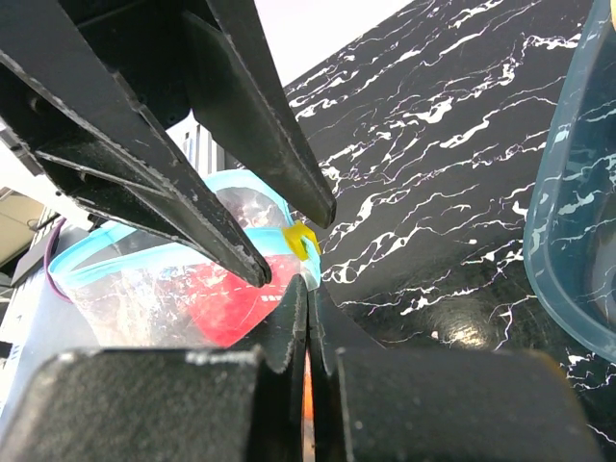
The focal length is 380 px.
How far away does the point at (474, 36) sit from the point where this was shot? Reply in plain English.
I'd say 457 mm.

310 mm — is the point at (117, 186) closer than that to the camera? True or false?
True.

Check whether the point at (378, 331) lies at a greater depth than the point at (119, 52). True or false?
True.

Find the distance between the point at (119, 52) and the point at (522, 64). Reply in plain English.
I'd say 421 mm.

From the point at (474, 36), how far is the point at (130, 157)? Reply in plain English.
That's roughly 491 mm.

